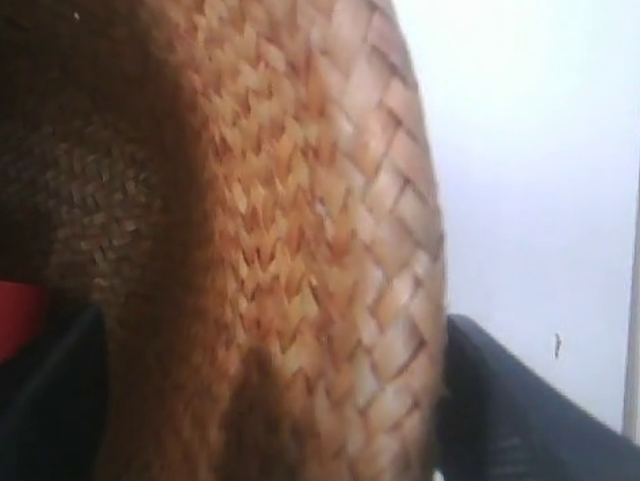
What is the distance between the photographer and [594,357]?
16.29 inches

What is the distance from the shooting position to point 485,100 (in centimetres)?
40.8

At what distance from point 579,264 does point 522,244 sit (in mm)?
40

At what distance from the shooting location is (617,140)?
440 millimetres

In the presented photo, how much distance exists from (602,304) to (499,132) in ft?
0.39

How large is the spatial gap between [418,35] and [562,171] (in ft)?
0.40

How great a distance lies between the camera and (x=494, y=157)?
406 mm

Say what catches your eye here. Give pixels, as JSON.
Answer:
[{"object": "woven wall", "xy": [303, 240]}]

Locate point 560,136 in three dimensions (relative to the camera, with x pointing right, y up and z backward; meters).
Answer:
(0.149, 0.065, -0.425)

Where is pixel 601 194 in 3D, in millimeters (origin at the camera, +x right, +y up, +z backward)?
(174, 29, -430)

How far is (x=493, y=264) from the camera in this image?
0.40 meters

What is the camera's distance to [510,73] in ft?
1.37

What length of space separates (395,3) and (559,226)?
0.17 m

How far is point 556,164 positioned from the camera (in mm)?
422

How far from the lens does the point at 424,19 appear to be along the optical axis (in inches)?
15.73
